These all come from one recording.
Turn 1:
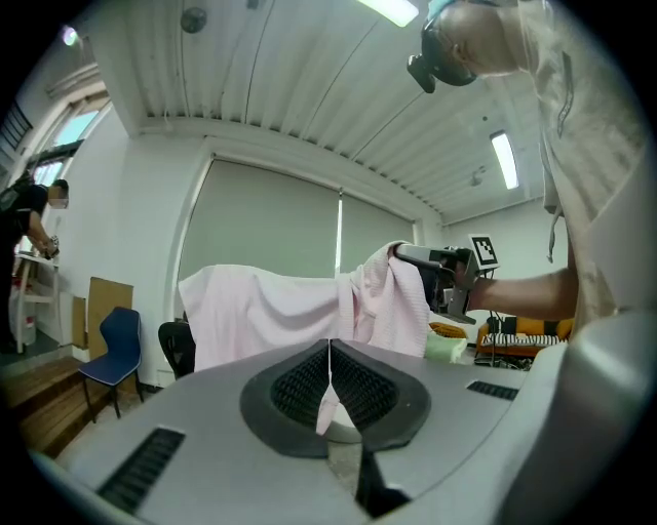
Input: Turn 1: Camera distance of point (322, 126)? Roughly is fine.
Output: 1.5m
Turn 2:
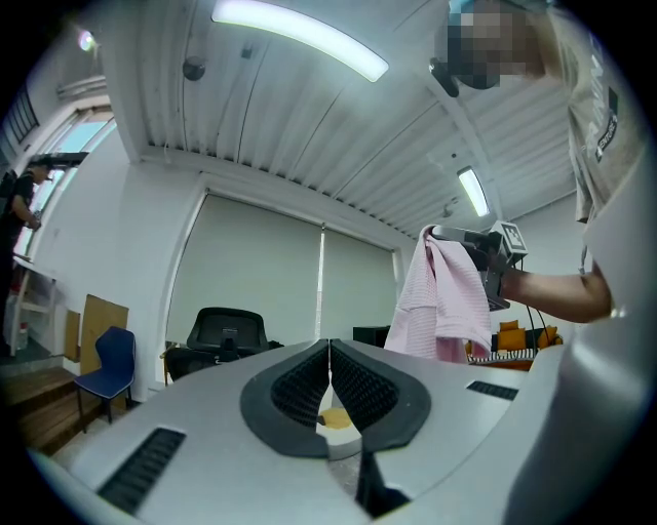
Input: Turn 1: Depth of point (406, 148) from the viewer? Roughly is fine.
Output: 1.6m
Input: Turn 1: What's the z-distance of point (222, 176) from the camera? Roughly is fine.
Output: 1.5m
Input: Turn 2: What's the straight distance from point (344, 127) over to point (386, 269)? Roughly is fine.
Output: 2.5m
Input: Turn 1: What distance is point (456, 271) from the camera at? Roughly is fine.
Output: 0.2m
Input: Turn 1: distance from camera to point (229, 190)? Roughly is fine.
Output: 1.5m
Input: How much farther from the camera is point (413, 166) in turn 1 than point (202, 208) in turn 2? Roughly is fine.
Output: 0.3m
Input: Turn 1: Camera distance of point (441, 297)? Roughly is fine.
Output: 0.2m
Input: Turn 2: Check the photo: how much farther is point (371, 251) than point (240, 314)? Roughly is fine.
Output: 2.3m
